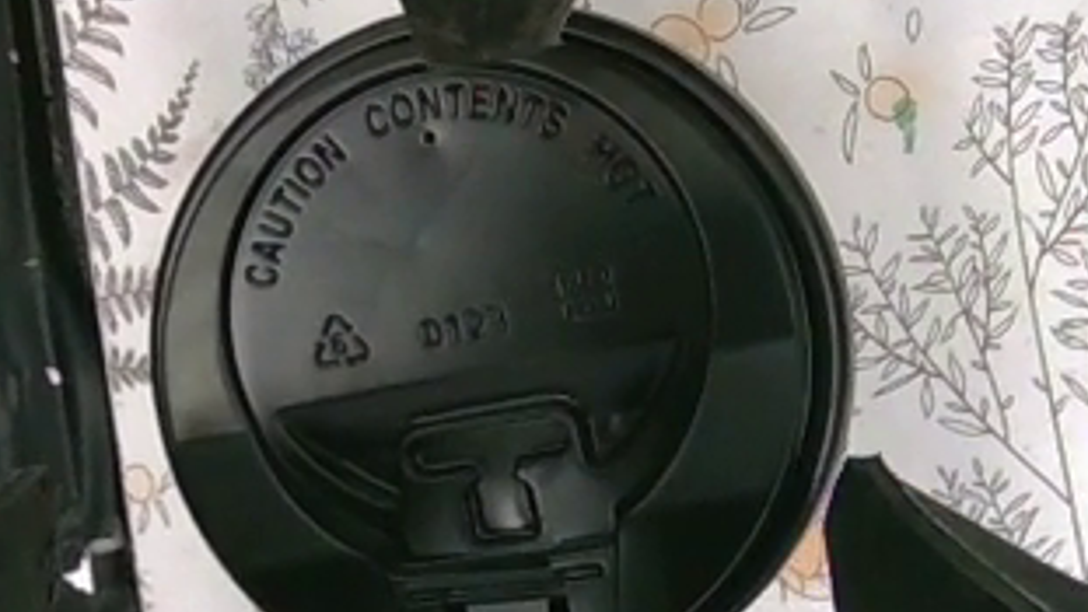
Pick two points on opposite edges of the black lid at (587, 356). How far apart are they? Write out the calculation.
Physical size ≈ 8.4 cm
Edges: (155, 373), (844, 347)
Size in the image = √((844 − 155)² + (373 − 347)²) = 689 px
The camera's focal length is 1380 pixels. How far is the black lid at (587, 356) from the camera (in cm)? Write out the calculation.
Depth = focal length × physical size ÷ size in the image = 1380 × 8.4 ÷ 689 = 16.8 cm
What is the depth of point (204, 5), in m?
0.305
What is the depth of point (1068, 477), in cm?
26.1
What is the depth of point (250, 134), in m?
0.175
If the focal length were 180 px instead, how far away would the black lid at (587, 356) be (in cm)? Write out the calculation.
Depth = focal length × physical size ÷ size in the image = 180 × 8.4 ÷ 689 = 2.2 cm
